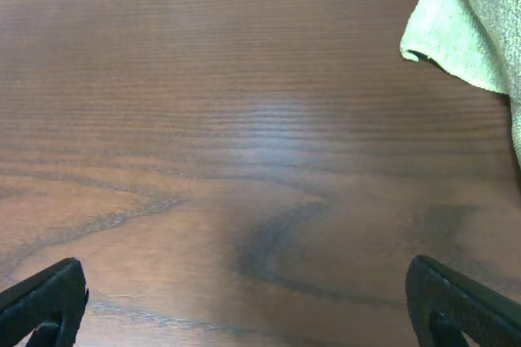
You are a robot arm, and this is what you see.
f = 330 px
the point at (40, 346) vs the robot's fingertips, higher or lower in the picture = Lower
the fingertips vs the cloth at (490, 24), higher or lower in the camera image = Lower
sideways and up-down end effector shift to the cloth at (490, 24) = Right by 139 millimetres; up by 65 millimetres
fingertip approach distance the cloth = 129 millimetres
